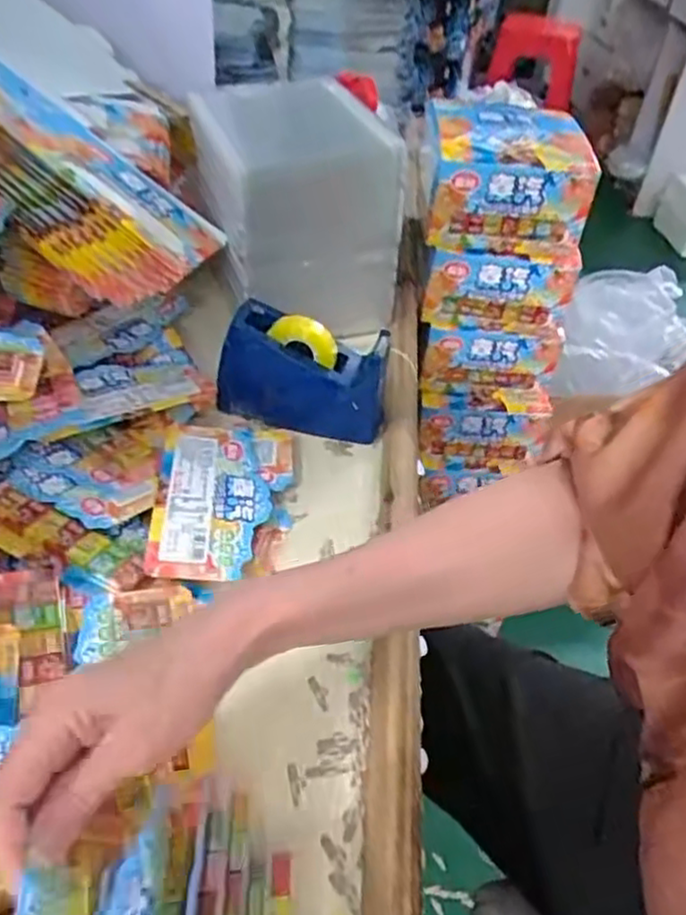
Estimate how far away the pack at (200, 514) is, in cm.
51.0
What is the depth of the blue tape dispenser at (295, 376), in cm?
57.0
